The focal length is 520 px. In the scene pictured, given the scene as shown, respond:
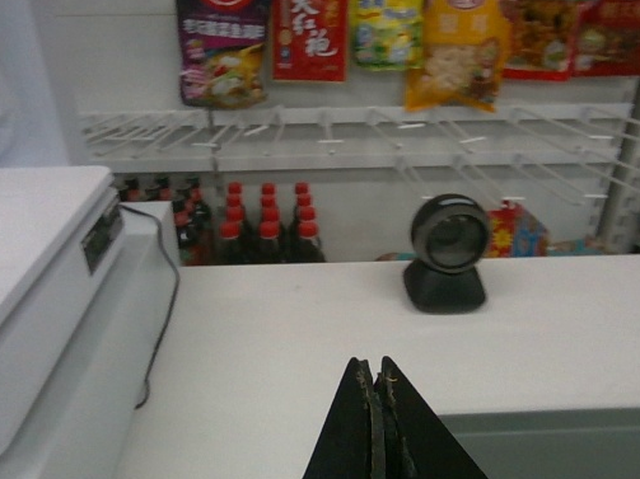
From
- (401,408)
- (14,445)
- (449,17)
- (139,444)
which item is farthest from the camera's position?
(449,17)

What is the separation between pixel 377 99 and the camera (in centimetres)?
105.0

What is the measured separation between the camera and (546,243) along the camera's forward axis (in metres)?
0.933

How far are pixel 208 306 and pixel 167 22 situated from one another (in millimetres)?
629

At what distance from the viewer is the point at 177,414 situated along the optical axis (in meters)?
0.454

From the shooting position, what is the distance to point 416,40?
0.970 m

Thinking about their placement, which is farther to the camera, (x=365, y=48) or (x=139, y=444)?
(x=365, y=48)

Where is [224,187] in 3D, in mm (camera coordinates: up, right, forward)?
(113, -204, 1103)

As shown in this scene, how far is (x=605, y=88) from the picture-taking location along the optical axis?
3.502 ft

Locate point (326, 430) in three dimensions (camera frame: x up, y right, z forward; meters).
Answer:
(-0.029, 0.001, 0.077)

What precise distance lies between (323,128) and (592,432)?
2.576ft

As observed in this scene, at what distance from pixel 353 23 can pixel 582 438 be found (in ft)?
2.630

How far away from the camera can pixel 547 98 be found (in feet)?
3.504

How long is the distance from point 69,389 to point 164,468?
0.119 meters

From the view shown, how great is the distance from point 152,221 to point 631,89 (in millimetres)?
1024

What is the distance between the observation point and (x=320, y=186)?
3.695 feet

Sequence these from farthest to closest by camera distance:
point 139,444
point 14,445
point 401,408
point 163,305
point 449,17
point 449,17 → point 163,305 → point 139,444 → point 14,445 → point 401,408

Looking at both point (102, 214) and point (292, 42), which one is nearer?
point (102, 214)

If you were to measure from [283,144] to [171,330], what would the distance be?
0.601 metres

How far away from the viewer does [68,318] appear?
0.351m

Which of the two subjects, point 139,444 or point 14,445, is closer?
point 14,445

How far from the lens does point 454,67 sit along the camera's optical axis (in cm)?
99.1

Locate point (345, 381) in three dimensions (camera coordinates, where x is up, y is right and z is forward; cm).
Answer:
(-2.5, 0.4, 8.7)
